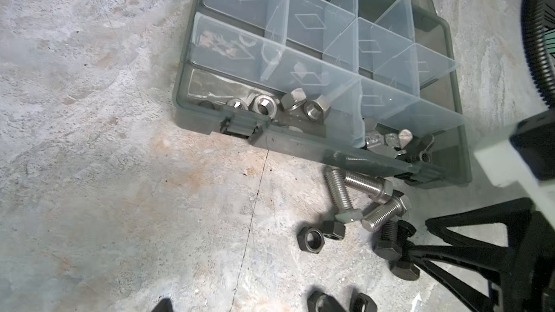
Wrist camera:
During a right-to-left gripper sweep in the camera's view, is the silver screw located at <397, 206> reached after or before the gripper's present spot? before
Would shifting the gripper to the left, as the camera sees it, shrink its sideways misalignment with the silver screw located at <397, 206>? no
